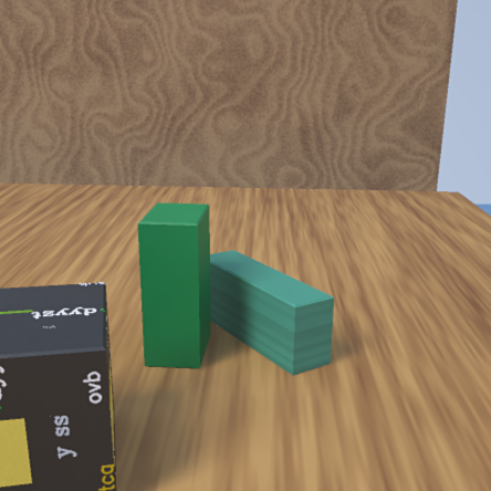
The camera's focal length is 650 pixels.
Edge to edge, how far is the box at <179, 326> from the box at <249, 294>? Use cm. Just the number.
0.8
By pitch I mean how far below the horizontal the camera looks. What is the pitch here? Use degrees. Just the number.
17
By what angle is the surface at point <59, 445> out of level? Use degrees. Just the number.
90
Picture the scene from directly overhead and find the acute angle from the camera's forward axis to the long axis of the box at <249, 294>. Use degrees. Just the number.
33
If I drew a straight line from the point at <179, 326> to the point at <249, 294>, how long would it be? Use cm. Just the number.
3.8
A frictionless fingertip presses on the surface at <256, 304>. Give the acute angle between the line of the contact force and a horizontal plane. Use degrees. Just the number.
0
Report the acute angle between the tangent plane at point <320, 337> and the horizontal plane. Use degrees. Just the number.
90
